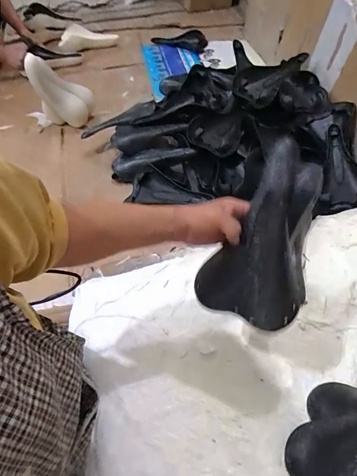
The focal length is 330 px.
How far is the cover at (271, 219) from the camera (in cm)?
46.7
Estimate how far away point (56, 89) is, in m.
0.99
